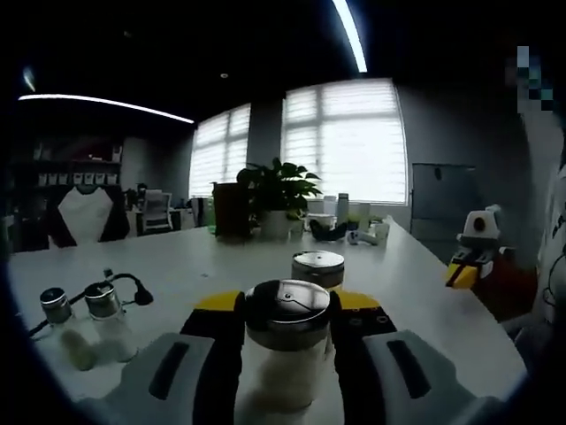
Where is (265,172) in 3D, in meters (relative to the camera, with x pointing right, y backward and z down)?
(-0.105, -0.829, -0.170)

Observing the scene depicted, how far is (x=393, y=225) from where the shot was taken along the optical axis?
1266 millimetres

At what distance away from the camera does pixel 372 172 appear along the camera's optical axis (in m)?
2.149

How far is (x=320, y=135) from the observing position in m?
2.435

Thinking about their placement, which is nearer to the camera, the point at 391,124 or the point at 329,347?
the point at 329,347

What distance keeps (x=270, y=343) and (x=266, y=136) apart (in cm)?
299.6

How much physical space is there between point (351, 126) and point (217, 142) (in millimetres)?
2549

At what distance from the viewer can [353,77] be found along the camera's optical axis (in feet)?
6.930

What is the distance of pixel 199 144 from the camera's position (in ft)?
11.938

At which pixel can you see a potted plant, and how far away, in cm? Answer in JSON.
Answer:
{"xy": [278, 190], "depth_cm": 81.9}

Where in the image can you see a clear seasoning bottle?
(287,349)

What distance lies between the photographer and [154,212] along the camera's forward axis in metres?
2.182

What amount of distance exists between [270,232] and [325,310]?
744 mm

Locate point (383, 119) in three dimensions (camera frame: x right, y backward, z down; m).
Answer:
(1.243, -2.017, -1.180)

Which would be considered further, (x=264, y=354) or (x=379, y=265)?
(x=379, y=265)

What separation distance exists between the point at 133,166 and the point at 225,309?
17.066 ft

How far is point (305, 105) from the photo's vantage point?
8.221 ft

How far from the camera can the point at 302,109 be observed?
2.534 m

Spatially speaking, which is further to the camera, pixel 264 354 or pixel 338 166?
pixel 338 166
